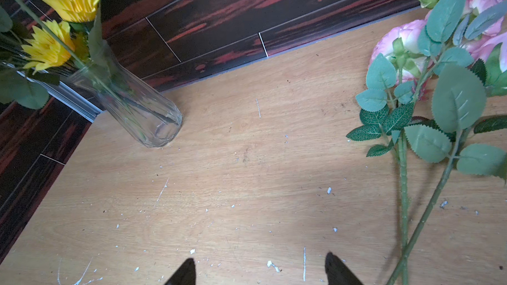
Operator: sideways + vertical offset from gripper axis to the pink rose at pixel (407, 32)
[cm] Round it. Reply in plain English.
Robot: 20 centimeters right and 12 centimeters up in the gripper's own frame.
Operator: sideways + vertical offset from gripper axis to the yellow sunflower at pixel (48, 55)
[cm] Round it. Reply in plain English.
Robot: 30 centimeters left and 9 centimeters up in the gripper's own frame.
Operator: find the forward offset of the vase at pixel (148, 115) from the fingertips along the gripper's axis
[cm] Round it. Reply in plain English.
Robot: 31 centimeters ahead.
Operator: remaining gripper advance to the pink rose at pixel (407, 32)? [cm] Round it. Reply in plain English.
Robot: Around 23 centimeters forward.
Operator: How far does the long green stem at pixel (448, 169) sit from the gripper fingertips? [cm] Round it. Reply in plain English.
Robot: I'd put it at 22 centimeters.
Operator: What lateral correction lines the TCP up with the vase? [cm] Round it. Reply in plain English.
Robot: Around 22 centimeters left.
